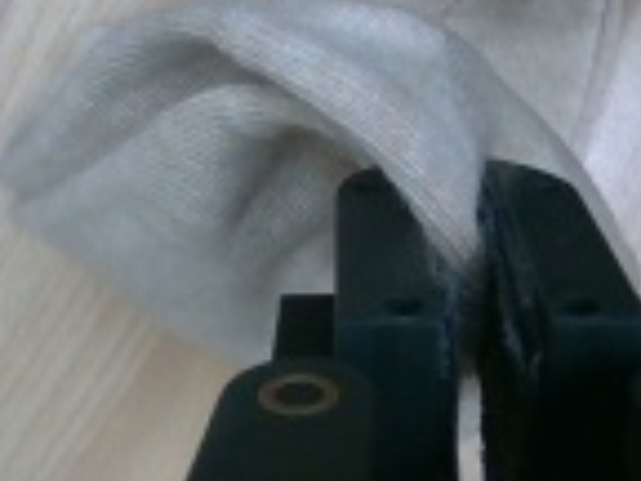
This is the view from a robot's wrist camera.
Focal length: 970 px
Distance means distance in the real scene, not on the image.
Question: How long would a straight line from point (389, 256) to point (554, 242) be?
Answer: 17 mm

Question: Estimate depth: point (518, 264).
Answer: 95 mm

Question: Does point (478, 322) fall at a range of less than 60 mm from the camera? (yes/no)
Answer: no

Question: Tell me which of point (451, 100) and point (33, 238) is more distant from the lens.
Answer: point (33, 238)

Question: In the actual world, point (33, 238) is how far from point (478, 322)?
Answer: 92 mm

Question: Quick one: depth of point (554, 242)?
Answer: 96 mm

